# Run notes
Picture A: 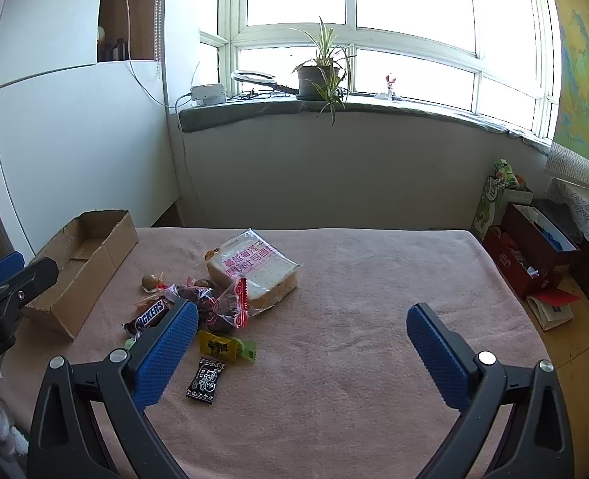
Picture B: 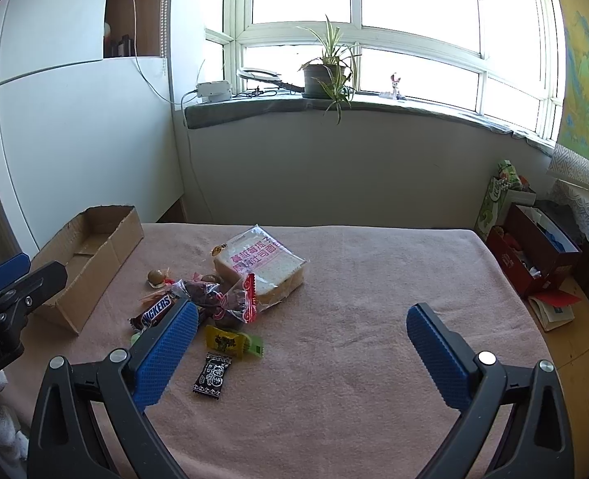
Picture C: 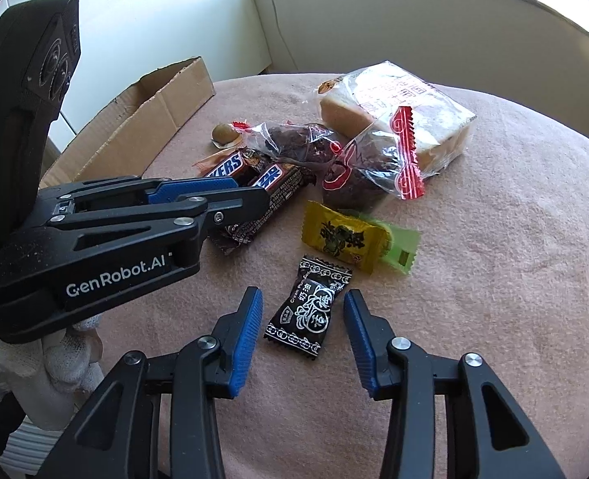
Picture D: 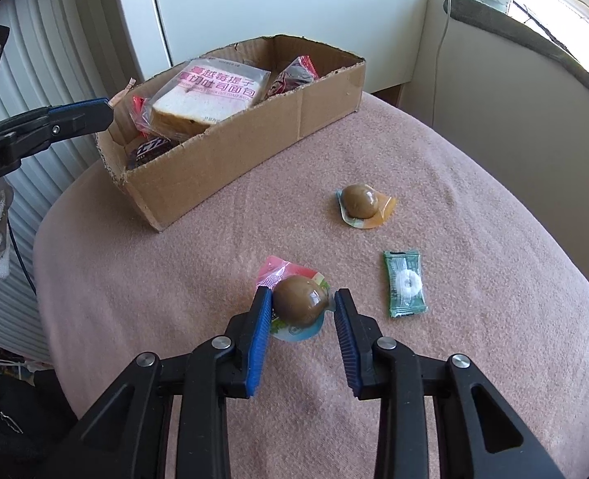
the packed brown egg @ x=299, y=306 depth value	10.9 centimeters
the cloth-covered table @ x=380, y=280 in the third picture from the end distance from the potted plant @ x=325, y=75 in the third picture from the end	63.9 centimeters
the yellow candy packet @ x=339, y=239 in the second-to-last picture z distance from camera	13.0 centimeters
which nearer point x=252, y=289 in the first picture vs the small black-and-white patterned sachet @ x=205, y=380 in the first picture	the small black-and-white patterned sachet @ x=205, y=380 in the first picture
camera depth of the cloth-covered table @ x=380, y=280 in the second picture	32.9 centimeters
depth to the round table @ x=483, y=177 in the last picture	19.9 centimeters
